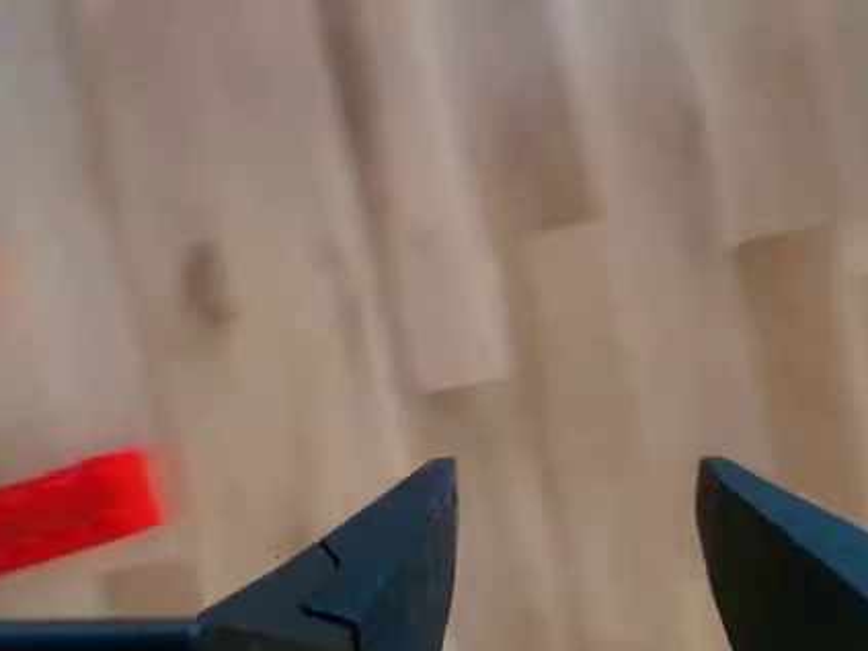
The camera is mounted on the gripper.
<question>Along the horizontal axis, does the gripper sit right of the red block at x=46, y=516? (yes/no)</question>
<answer>Yes.</answer>
<question>If the goal is to close the gap to the red block at x=46, y=516, should the gripper travel up or down in the image?</question>
<answer>Down.</answer>
<question>Picture the gripper moving 200 mm forward the way it points: would its fingertips end up short of the red block at x=46, y=516? (yes/no)</question>
<answer>No.</answer>
